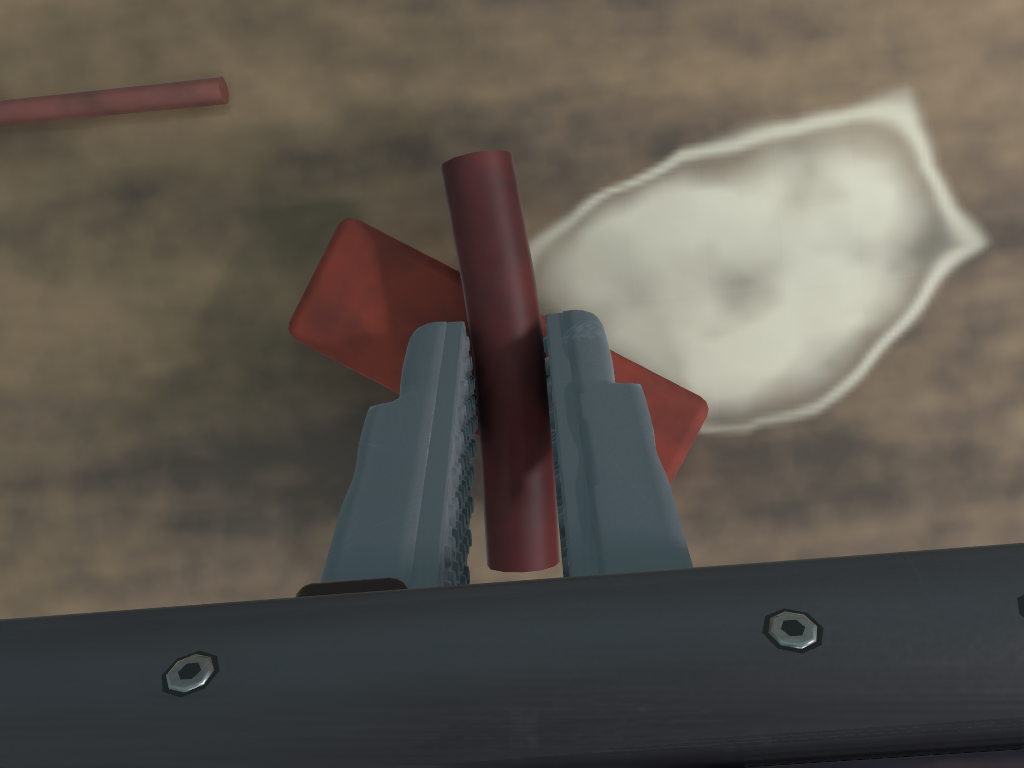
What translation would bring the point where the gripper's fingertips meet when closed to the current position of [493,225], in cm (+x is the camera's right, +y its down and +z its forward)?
(-0.3, -2.5, -0.9)

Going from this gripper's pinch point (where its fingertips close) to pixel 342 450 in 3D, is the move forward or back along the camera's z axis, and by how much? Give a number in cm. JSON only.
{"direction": "forward", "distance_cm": 2.8}

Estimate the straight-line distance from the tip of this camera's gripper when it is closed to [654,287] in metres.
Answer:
0.04

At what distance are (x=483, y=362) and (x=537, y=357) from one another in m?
0.01

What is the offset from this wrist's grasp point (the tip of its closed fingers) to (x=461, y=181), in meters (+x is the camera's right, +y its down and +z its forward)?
(-0.009, -0.033, -0.008)

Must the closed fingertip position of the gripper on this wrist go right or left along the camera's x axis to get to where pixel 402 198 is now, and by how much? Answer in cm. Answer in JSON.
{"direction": "left", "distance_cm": 2.4}

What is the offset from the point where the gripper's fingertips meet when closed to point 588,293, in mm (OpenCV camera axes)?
(18, -16, 25)

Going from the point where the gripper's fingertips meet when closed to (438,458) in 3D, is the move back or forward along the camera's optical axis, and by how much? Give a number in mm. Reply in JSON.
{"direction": "back", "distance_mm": 44}

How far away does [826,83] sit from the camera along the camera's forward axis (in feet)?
0.61

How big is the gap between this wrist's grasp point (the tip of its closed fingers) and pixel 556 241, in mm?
38

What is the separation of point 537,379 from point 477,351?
12 mm

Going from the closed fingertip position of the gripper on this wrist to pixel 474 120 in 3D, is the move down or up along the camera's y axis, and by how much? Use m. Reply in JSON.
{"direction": "up", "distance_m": 0.055}

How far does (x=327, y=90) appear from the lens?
0.19m

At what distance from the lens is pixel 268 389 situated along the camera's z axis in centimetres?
19.2

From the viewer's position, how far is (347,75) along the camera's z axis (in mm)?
190

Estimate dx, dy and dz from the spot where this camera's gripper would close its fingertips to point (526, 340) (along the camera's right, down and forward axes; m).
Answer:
(0.003, -0.004, -0.008)

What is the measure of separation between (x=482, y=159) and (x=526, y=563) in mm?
75

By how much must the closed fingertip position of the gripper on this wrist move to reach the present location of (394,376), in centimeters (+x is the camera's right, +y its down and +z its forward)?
(-2.3, 0.3, 0.7)

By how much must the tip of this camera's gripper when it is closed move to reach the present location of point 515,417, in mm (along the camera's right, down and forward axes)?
(1, 10, -8)

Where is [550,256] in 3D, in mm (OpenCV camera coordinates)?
(9, -29, 189)
